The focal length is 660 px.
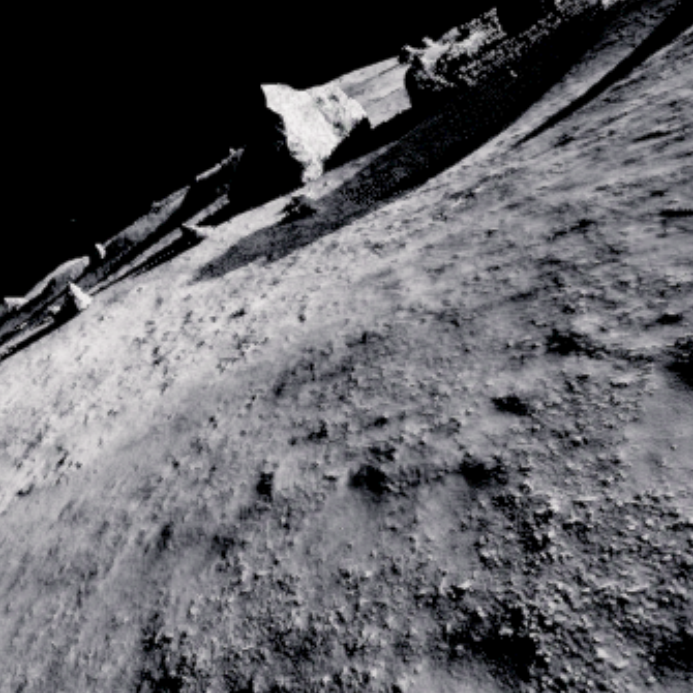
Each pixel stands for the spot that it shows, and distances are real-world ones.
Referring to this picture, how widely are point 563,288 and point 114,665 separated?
7.73m

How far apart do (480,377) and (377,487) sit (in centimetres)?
207

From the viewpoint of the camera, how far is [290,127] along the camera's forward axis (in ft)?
159

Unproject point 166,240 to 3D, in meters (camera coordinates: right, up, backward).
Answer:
(-14.74, 8.83, -56.08)

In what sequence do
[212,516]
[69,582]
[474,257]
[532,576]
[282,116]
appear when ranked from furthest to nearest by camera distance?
[282,116]
[474,257]
[69,582]
[212,516]
[532,576]

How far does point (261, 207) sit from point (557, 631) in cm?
4483

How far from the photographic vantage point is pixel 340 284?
19.6 m

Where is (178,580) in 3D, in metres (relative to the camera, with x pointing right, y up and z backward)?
(-2.21, -3.12, -9.15)

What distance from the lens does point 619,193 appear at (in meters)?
11.5

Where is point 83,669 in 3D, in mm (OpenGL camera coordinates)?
(-3267, -4045, -8716)

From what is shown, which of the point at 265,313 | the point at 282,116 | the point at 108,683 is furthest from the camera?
the point at 282,116

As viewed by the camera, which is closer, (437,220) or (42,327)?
(437,220)

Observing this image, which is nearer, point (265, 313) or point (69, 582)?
point (69, 582)

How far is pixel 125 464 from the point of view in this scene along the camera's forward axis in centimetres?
1515

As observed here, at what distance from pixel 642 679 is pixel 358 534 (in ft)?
12.4

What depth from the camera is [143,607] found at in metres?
9.12

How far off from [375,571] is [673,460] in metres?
3.09

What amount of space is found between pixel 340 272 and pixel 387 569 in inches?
614

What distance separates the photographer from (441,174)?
32643 millimetres

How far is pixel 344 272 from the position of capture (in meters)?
21.1

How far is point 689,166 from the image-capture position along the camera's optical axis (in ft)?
34.3

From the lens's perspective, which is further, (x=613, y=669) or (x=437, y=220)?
(x=437, y=220)

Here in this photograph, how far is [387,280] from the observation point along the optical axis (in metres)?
16.6
